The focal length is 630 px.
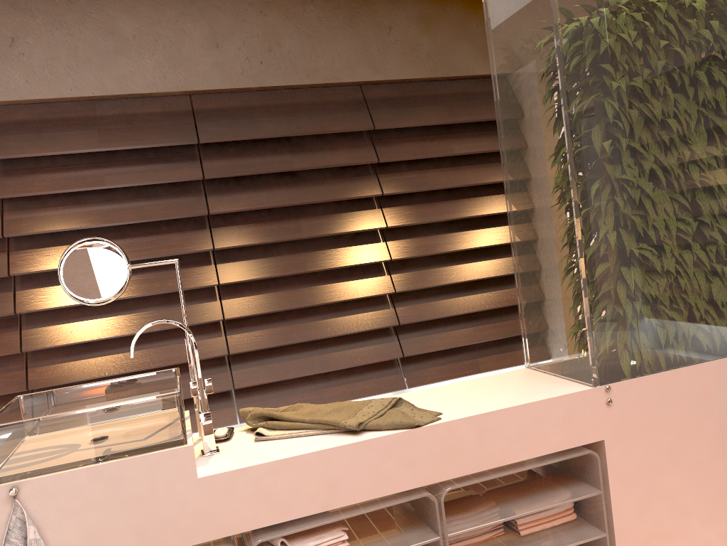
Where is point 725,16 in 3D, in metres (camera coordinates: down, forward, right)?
(-0.75, 1.85, 1.07)

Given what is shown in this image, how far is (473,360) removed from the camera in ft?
12.6

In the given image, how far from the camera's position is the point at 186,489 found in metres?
1.43

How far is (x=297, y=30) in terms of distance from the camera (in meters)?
3.53

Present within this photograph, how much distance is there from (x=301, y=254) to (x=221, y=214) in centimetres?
49

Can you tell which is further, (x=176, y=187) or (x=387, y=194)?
(x=387, y=194)

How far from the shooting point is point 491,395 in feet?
5.91

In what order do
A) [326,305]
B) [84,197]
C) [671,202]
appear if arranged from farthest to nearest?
[326,305], [84,197], [671,202]

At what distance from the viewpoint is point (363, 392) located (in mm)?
3614

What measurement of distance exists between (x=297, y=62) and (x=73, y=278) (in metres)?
2.25

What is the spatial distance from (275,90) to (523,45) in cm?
204

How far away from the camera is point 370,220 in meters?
3.62

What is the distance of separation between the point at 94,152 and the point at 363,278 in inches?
62.5

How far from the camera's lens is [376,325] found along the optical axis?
3.62 m

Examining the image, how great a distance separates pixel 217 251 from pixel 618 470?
236cm

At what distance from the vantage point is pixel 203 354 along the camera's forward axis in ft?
11.0

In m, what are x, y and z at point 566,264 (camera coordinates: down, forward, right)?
(-0.03, 1.78, 0.57)

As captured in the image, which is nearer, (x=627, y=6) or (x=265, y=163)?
(x=627, y=6)

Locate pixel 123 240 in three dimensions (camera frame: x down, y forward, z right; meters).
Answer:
(-0.17, 3.26, -1.25)

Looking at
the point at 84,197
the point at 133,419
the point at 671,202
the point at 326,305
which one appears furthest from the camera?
the point at 326,305

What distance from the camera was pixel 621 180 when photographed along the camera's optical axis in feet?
5.77

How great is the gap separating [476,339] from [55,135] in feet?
8.41

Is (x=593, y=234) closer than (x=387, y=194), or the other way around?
(x=593, y=234)
